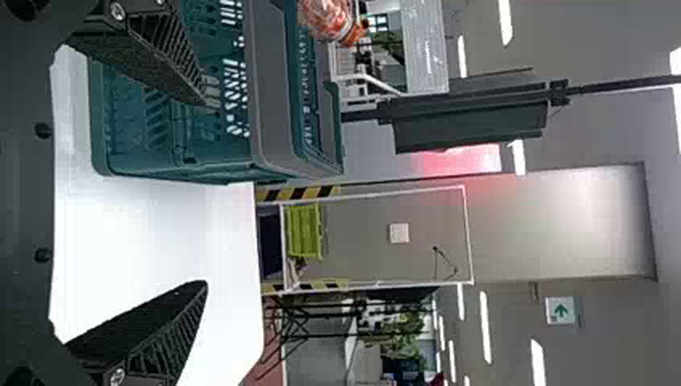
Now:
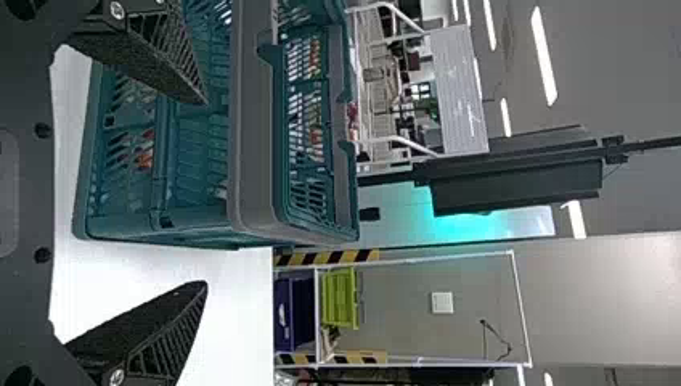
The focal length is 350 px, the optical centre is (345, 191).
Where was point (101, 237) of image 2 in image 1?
[123, 172]
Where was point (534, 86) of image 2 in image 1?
[491, 24]
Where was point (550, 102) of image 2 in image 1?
[505, 41]
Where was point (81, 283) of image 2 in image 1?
[107, 215]
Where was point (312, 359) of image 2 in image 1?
[280, 287]
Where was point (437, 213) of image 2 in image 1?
[398, 150]
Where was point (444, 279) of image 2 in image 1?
[401, 211]
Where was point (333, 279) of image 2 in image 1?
[298, 213]
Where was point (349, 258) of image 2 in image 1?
[312, 193]
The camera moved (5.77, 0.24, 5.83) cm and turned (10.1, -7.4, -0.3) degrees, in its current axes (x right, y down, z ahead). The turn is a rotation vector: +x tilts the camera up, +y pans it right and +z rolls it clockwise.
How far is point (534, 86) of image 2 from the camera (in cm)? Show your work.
In image 1: (491, 24)
Lens distortion: small
Without the rotation = (491, 24) rotated by (-10.1, 7.4, 0.3) degrees = (536, 88)
Parallax in x = 536 - 534 = 2 px, too small to triangulate
Depth ≈ 467.9 cm
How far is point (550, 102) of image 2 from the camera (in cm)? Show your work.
In image 1: (505, 41)
Lens distortion: small
Without the rotation = (505, 41) rotated by (-10.1, 7.4, 0.3) degrees = (552, 103)
Parallax in x = 552 - 550 = 2 px, too small to triangulate
Depth ≈ 412.3 cm
